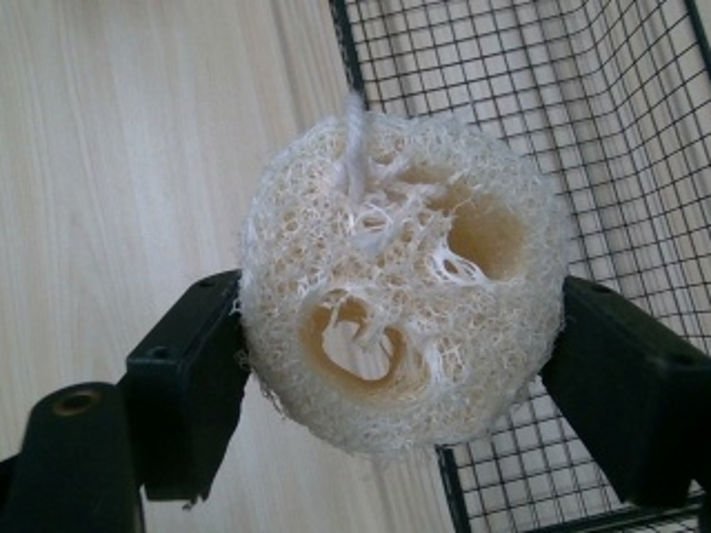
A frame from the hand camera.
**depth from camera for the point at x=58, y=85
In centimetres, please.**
approximately 28.8 centimetres

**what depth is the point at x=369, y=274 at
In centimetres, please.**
approximately 7.0 centimetres

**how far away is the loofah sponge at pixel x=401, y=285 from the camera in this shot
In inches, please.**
approximately 2.8 inches

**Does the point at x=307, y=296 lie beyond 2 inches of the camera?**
yes

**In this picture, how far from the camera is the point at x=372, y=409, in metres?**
approximately 0.070 metres

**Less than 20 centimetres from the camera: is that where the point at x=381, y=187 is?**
yes

